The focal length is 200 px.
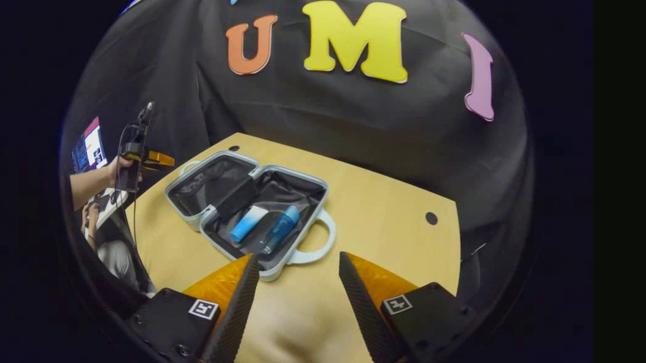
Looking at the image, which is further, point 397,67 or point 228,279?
point 397,67

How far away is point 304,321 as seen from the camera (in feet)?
0.930

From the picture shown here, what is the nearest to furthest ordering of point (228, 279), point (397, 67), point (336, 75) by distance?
point (228, 279) < point (397, 67) < point (336, 75)

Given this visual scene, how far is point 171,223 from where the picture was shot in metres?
0.425

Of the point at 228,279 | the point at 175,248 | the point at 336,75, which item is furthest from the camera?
the point at 336,75

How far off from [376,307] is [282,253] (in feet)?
1.088

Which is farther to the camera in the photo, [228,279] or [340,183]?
[340,183]

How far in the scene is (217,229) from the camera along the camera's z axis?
16.85 inches

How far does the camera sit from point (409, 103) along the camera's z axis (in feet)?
1.686

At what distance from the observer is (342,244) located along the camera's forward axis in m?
0.435

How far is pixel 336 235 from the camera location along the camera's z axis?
455 mm

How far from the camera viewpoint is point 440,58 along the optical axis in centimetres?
38.2

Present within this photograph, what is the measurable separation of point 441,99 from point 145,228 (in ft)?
3.254

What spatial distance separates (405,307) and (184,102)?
3.383 ft

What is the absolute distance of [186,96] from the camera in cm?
66.9

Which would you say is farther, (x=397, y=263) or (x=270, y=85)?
(x=270, y=85)

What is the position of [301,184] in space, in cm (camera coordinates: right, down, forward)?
(-5.9, 1.0, 55.1)

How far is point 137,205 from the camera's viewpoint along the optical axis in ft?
1.474

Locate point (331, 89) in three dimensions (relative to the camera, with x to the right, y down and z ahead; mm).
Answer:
(38, -348, 596)

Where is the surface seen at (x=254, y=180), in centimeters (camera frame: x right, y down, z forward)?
(-19.4, -0.3, 53.7)

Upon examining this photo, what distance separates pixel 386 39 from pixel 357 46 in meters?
0.103

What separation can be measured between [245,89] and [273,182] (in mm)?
515

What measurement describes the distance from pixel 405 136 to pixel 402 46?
330 millimetres
